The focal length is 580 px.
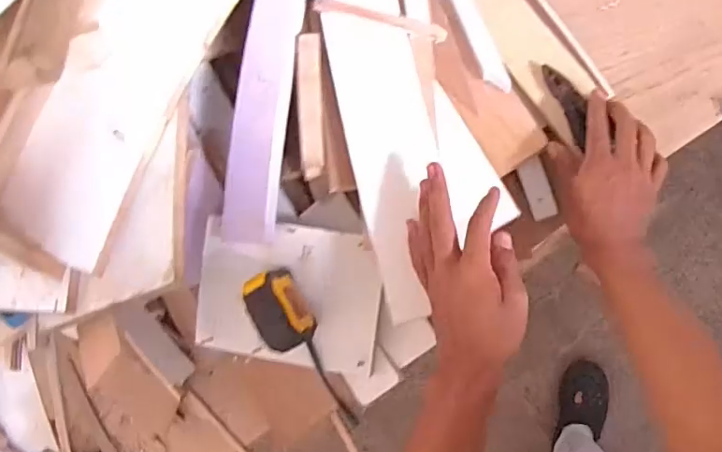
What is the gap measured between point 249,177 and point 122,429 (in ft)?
1.38

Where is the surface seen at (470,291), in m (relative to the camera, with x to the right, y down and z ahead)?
(0.087, 0.053, 0.453)

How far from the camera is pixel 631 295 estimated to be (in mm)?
477

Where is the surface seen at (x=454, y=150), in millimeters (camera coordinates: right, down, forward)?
(92, -77, 574)

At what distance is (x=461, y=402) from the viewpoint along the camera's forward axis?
0.43 m

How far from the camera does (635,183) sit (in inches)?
19.96

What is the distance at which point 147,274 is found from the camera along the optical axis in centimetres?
51.1

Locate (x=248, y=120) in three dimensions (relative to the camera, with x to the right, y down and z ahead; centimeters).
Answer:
(-12.3, -11.3, 60.1)

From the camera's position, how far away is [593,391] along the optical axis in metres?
1.16

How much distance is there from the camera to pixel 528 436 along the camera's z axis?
1236 mm

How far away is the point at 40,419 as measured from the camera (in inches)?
30.47

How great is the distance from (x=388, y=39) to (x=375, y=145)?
0.12 meters

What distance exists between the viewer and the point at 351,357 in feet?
1.95

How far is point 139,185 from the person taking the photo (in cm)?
55.0
